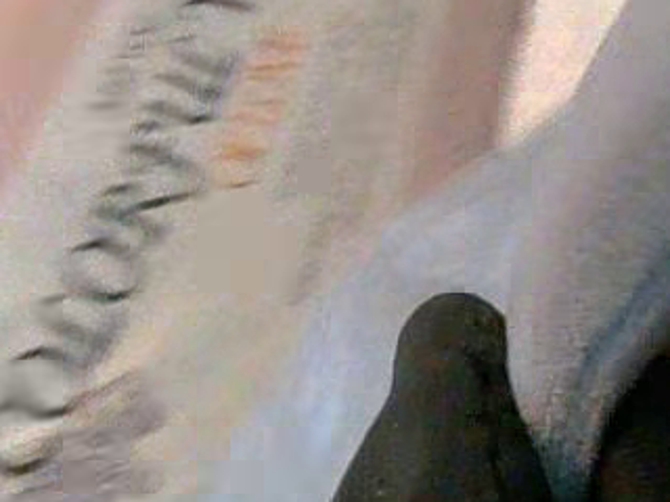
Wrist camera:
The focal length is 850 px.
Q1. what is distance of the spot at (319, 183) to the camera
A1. About 28.7 inches from the camera.

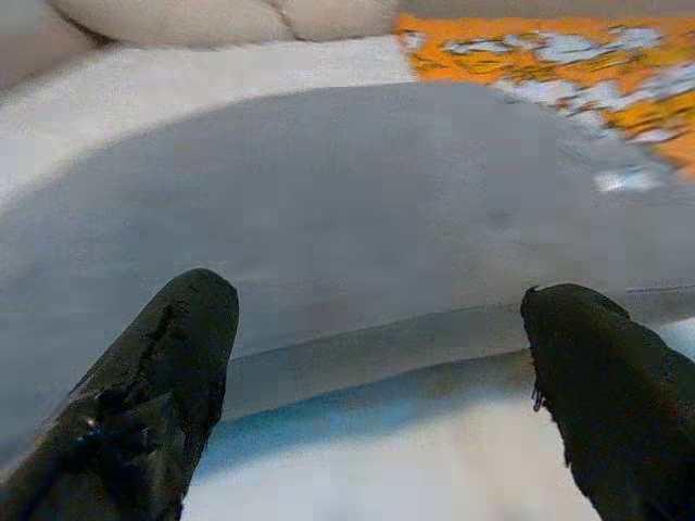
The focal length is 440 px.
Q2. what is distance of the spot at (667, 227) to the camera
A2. About 8.1 inches from the camera.

